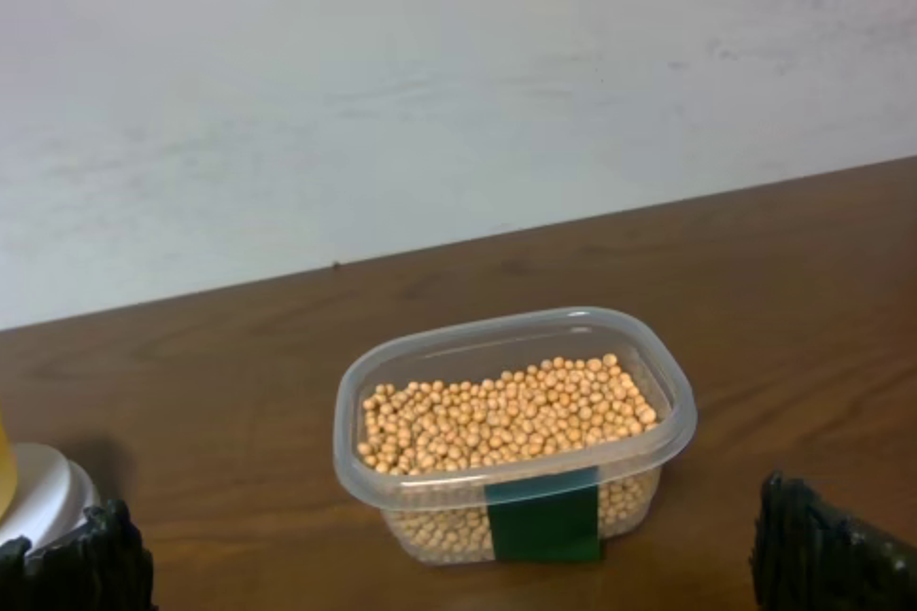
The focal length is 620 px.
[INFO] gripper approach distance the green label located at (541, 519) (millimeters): 134
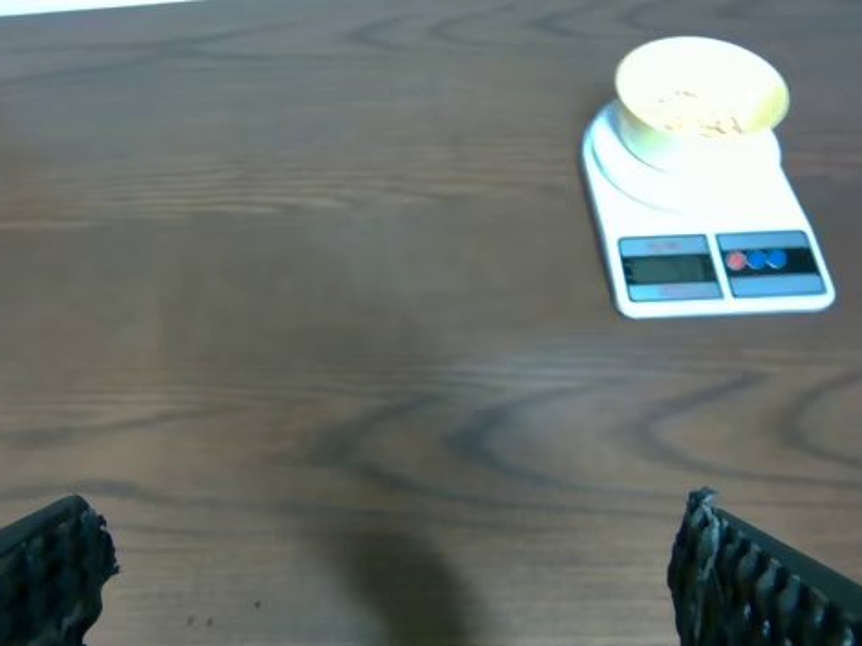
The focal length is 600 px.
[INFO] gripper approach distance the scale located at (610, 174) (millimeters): 401
